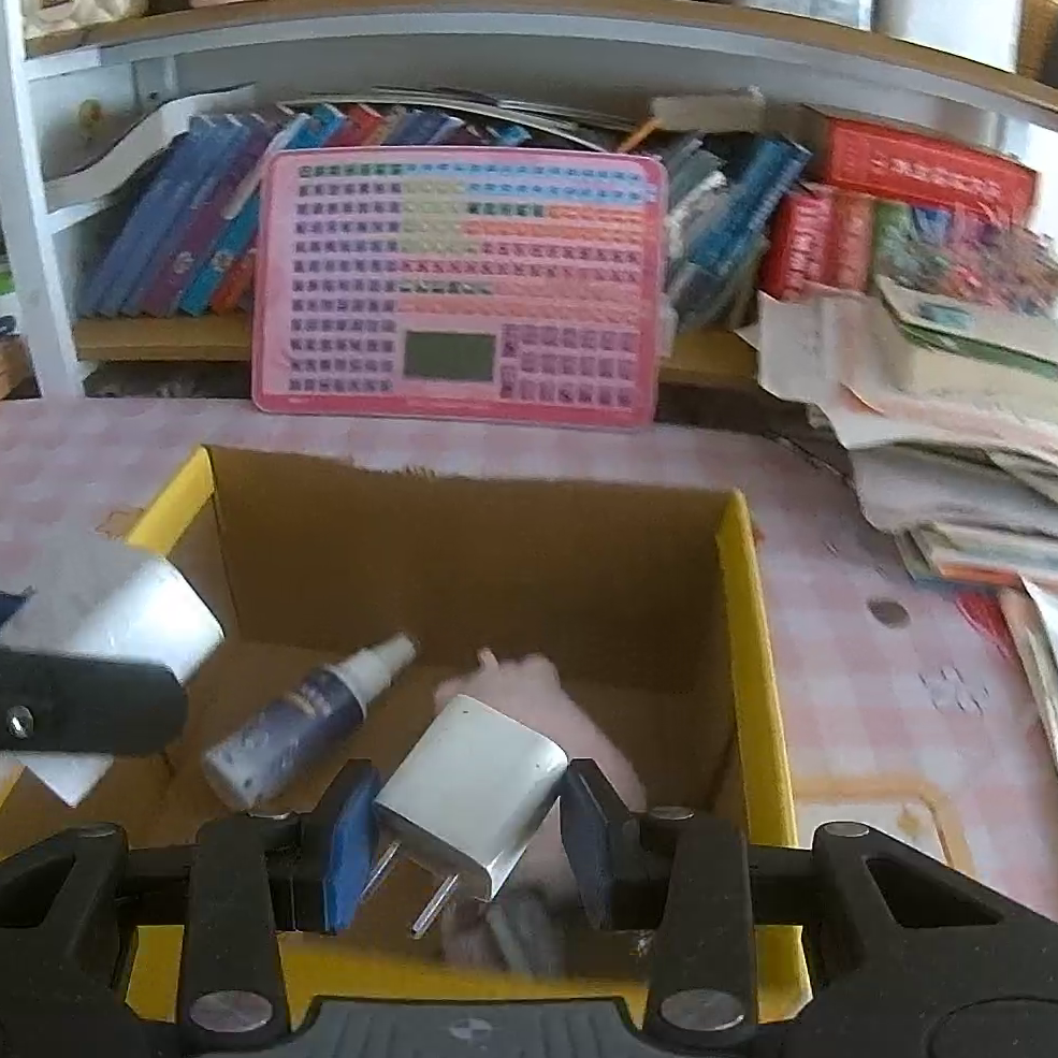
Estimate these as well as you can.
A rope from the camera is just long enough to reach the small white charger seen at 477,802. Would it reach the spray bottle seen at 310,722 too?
no
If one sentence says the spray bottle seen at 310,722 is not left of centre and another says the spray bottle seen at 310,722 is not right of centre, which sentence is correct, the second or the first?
the second
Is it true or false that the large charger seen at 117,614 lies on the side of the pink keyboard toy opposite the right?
true
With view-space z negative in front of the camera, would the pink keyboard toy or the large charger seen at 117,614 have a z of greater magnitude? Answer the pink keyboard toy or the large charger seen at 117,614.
the pink keyboard toy
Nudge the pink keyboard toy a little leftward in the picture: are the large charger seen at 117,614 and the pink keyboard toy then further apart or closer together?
closer together
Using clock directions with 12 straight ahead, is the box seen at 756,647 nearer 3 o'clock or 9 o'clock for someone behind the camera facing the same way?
3 o'clock
